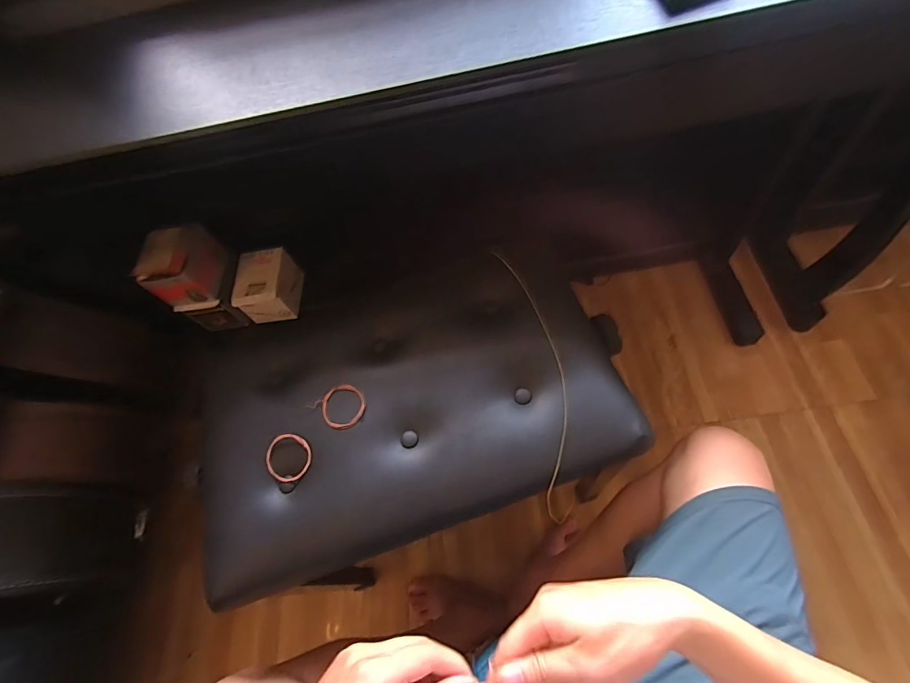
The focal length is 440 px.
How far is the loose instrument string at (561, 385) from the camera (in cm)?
53.5
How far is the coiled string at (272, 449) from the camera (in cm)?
53.9
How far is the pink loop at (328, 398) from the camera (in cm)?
55.4
